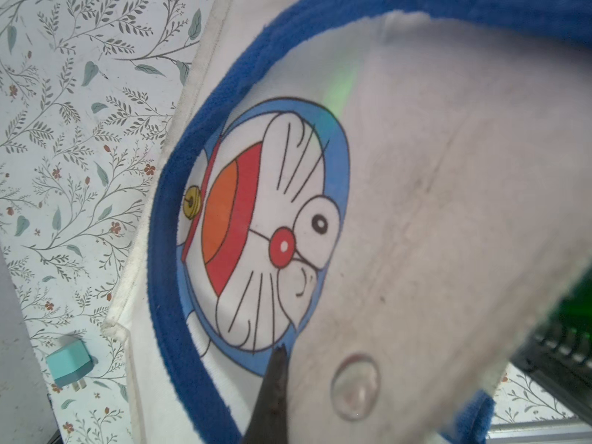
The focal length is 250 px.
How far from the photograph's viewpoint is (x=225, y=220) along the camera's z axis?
13.8 centimetres

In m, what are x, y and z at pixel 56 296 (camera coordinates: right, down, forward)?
(-0.347, 0.102, 0.357)

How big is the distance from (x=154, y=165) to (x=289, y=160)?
0.866 ft

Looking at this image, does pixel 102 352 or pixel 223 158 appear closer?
pixel 223 158

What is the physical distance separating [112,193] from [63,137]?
9.3 cm

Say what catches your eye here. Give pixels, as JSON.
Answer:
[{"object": "snap button", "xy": [355, 384]}]

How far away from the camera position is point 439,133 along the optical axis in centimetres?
6.2

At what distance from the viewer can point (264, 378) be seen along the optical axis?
0.247 ft

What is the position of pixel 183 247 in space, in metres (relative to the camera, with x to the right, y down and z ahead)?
(-0.072, 0.015, 0.158)

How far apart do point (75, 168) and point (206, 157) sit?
0.288 m

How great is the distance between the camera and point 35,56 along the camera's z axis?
30.9 centimetres

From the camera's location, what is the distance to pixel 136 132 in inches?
12.04

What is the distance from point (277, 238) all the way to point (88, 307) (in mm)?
385

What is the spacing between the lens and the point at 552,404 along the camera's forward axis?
11.45 inches

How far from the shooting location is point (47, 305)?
1.185 ft

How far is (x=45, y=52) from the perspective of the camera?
0.307 m

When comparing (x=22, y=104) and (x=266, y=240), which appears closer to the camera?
(x=266, y=240)

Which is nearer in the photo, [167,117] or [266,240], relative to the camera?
[266,240]
